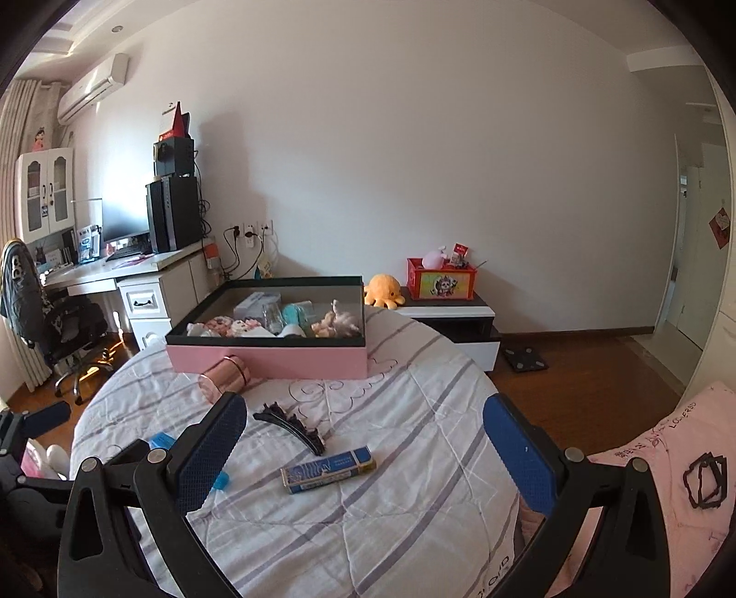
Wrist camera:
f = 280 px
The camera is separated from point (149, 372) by thirty-three centimetres.
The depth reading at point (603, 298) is one hundred sixty-four centimetres.
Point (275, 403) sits twenty-nine centimetres from the camera.
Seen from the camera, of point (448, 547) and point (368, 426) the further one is point (368, 426).
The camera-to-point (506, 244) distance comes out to one hundred forty-nine centimetres.
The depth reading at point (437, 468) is twenty-two centimetres.
